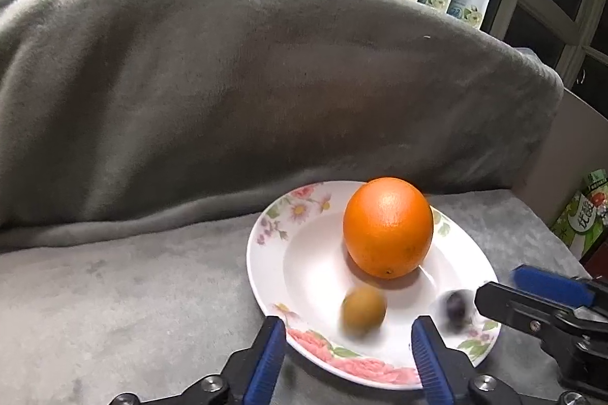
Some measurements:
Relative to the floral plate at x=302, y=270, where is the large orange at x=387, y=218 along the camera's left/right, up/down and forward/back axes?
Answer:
5.5 cm right; 3.4 cm up; 1.5 cm back
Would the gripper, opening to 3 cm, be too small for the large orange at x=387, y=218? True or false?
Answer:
true
